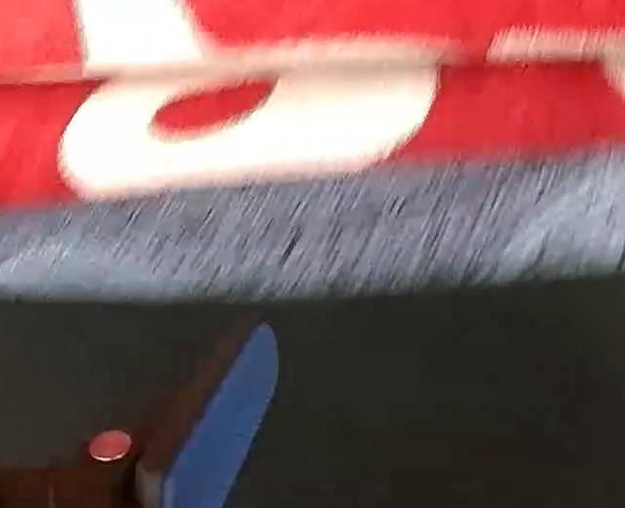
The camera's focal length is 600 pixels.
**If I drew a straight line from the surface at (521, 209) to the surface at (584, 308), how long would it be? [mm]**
38 mm.

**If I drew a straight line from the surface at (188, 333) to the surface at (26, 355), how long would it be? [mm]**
81 mm.

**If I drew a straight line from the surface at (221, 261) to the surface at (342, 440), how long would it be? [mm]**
73 mm.

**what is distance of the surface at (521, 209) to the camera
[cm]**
18.2 cm.

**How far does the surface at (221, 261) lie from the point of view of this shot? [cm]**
21.1 cm.

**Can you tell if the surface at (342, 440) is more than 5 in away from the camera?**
Yes.

